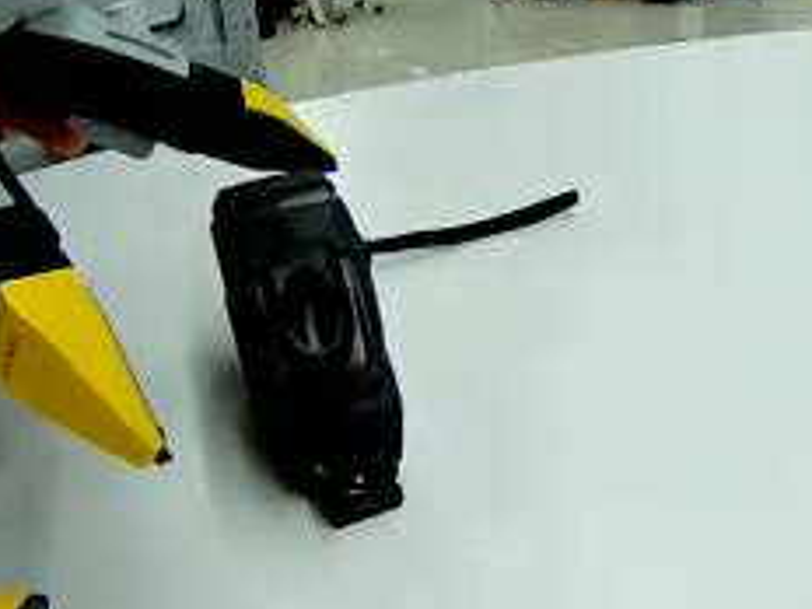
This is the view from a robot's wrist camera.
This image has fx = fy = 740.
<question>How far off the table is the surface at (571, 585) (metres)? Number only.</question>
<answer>0.00</answer>
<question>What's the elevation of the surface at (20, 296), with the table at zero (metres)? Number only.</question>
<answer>0.11</answer>
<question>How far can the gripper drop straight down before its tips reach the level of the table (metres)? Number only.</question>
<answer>0.06</answer>
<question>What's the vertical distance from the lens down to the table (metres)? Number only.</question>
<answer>0.18</answer>
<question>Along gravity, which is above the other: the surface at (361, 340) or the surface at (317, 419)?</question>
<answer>surface at (361, 340)</answer>
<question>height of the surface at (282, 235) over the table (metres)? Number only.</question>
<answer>0.08</answer>
